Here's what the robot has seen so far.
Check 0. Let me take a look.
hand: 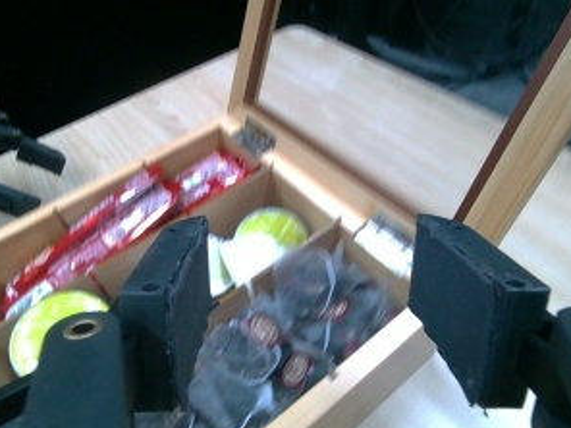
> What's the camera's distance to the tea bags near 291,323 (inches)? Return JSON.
{"value_in": 9.0}
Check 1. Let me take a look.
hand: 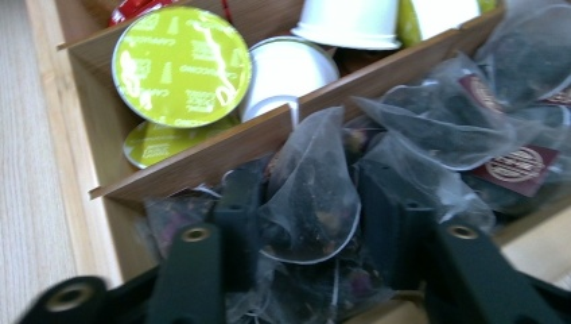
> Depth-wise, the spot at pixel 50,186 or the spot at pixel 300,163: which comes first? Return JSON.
{"value": "spot at pixel 300,163"}
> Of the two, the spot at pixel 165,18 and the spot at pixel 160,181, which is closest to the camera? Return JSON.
{"value": "spot at pixel 160,181"}
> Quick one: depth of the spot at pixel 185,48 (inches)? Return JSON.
{"value_in": 4.6}
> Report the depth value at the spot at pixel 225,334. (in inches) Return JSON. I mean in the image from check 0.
{"value_in": 8.6}
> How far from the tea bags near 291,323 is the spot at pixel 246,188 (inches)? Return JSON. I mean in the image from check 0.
{"value_in": 4.2}
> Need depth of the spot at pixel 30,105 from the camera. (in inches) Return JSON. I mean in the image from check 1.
{"value_in": 7.9}
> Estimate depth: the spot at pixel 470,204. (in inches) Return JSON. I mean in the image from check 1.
{"value_in": 3.9}
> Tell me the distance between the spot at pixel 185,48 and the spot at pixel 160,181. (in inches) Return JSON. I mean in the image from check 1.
{"value_in": 2.2}
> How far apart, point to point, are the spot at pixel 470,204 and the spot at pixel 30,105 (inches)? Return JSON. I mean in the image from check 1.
{"value_in": 10.5}
